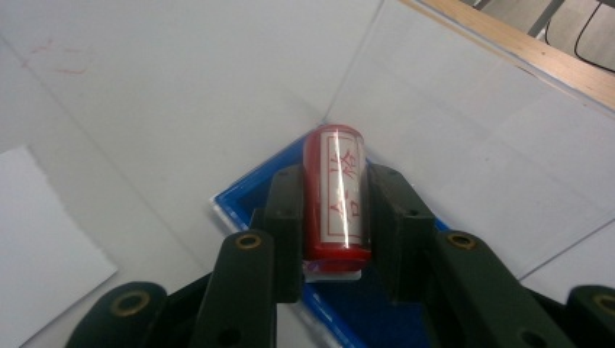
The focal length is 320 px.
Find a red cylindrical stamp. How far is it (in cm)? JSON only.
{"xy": [335, 250], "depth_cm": 8.5}
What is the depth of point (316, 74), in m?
0.247
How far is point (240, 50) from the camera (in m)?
0.255
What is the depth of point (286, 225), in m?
0.075
